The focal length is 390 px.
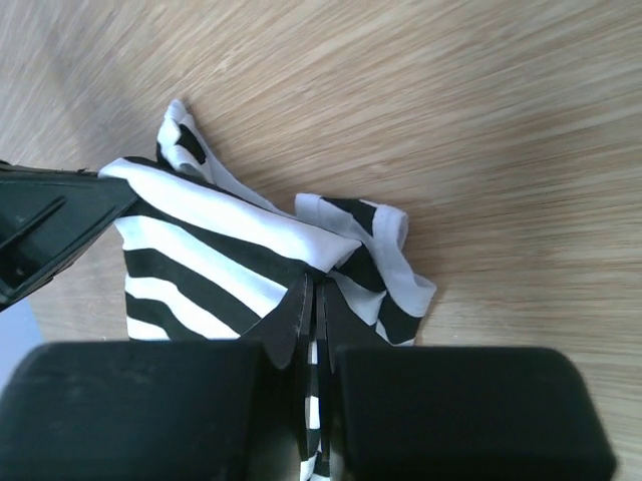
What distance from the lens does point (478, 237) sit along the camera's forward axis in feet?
0.43

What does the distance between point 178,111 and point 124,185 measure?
1.92 inches

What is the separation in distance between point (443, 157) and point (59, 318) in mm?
584

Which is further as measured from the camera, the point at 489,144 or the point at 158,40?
the point at 158,40

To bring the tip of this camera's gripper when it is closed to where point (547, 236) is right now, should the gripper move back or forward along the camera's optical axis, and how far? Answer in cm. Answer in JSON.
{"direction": "back", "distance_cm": 3.2}

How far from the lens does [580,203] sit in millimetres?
110

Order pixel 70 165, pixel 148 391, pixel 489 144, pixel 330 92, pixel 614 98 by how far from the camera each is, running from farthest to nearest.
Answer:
pixel 70 165
pixel 330 92
pixel 489 144
pixel 614 98
pixel 148 391

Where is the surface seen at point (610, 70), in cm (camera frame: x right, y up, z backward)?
(7.3, 4.3, -9.8)

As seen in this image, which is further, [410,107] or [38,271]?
[38,271]

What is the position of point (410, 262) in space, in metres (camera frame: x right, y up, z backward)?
(0.034, -0.008, -0.151)

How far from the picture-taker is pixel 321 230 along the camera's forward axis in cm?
15.1

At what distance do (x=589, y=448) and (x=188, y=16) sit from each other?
9.03 inches

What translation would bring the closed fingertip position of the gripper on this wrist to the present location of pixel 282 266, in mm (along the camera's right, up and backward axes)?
(-14, 7, -11)

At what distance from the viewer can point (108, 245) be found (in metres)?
0.35

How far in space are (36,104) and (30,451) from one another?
17.70 inches

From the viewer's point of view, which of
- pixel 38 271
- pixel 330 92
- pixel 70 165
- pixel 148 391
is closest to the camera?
pixel 148 391

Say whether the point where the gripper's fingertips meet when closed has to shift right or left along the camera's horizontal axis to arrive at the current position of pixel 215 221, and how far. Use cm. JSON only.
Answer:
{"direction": "left", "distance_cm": 4.6}

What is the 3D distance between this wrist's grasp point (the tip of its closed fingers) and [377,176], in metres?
0.05

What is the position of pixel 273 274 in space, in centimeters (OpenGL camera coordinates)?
(-2.1, -1.5, -16.8)

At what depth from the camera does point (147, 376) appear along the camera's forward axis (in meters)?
0.03

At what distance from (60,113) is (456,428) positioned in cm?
41.1

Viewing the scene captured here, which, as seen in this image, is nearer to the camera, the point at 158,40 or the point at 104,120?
the point at 158,40

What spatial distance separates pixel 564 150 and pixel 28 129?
487 mm

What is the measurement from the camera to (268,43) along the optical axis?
168 millimetres

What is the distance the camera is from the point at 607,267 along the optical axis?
0.360 ft

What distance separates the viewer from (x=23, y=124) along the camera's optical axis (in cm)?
41.2

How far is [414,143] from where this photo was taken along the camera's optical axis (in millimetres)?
137
